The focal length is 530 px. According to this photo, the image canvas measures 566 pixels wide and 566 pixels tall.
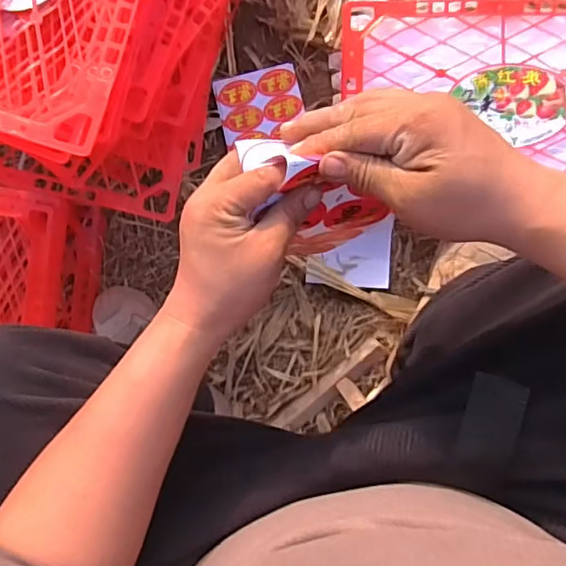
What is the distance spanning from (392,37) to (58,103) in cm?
45.8

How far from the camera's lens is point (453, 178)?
314 millimetres

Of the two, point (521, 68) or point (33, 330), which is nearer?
point (33, 330)

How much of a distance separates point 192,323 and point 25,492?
0.523 ft

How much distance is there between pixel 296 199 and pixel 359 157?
0.05 meters

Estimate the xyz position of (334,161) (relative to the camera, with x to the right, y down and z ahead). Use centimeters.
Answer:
(3.0, -8.0, 34.3)

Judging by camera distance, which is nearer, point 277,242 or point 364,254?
point 277,242

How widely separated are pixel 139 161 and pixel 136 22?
175 millimetres

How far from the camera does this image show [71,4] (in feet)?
1.61

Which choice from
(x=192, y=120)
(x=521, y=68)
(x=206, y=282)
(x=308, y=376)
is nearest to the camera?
(x=206, y=282)

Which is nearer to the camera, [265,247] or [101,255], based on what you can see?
[265,247]

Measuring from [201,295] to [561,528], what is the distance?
0.927ft

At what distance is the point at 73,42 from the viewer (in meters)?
0.49

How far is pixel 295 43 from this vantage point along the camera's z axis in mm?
750

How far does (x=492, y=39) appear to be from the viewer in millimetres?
726

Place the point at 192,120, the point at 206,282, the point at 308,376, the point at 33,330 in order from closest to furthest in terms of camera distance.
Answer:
the point at 206,282
the point at 33,330
the point at 192,120
the point at 308,376

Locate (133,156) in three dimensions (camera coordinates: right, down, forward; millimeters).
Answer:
(-199, -169, 665)

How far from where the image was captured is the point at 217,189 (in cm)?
34.7

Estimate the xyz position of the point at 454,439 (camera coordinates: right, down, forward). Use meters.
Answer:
(0.112, 0.103, 0.404)

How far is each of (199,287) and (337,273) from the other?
47.5cm

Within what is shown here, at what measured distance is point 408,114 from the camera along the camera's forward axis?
1.043 feet

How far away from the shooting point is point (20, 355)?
0.40 metres

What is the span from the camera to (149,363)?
354mm
